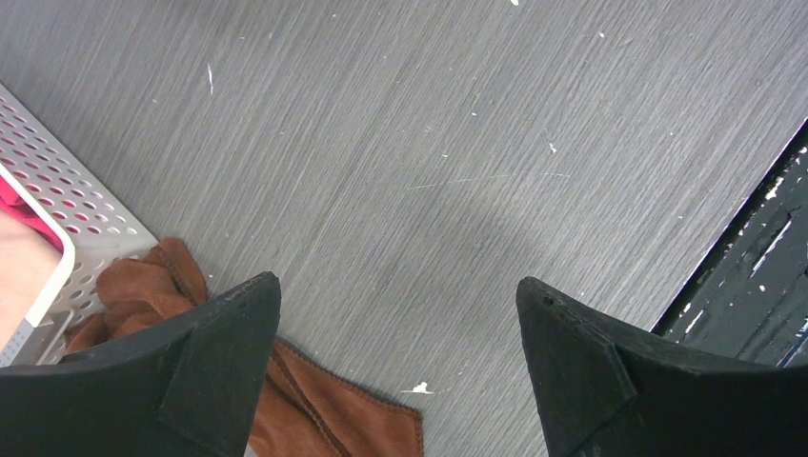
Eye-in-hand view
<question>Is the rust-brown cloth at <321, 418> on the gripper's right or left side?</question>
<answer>left</answer>
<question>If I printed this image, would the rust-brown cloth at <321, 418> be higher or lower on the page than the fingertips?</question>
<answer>lower</answer>
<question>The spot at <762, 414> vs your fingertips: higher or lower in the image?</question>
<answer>lower</answer>
